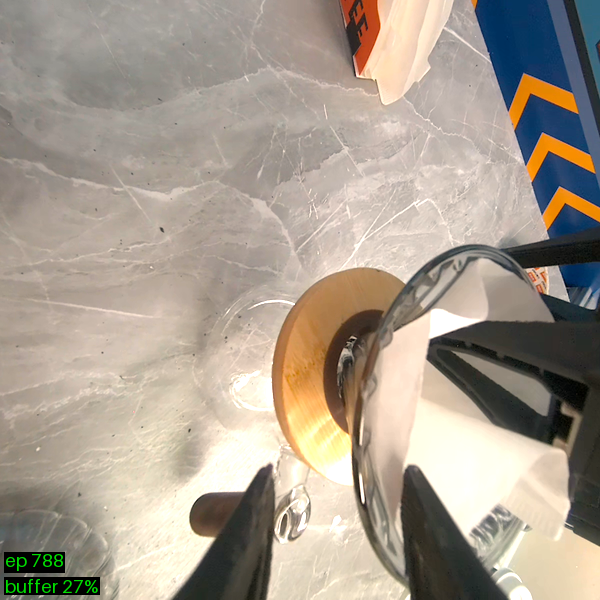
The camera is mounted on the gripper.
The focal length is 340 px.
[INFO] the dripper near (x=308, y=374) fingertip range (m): 0.06
